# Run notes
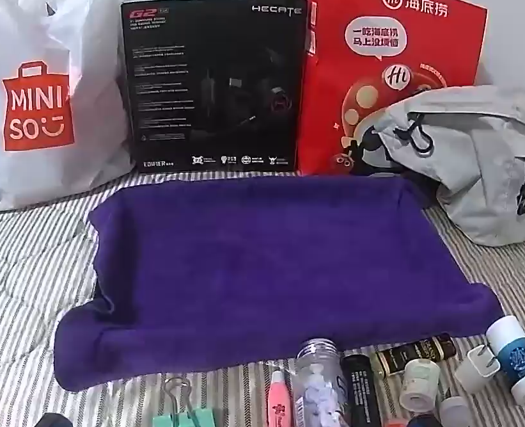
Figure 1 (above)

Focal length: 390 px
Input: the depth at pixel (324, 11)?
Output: 401 mm.
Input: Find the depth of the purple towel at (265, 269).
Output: 373 mm.
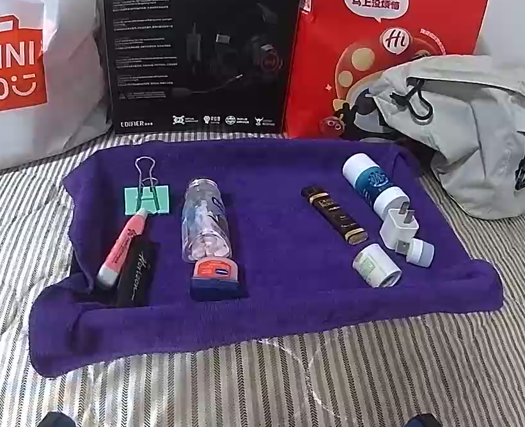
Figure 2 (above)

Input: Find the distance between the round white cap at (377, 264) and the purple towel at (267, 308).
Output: 107 mm.
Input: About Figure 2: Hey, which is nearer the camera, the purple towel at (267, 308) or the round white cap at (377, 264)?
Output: The purple towel.
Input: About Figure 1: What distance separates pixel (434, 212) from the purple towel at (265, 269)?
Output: 257 mm.
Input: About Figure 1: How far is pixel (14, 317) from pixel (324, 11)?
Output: 454 mm.
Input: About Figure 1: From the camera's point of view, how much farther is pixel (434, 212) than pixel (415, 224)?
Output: 70 mm.
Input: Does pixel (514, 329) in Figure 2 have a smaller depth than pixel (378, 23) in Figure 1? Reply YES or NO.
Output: YES.
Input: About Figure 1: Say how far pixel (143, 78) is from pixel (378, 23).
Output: 281 mm.
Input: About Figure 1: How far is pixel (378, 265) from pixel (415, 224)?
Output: 74 mm.
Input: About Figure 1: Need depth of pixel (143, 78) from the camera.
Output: 446 mm.
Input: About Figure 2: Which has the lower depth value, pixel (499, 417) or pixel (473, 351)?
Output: Pixel (499, 417).
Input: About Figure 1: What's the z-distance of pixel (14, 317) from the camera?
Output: 315 mm.
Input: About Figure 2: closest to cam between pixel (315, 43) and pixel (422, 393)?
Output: Pixel (422, 393).
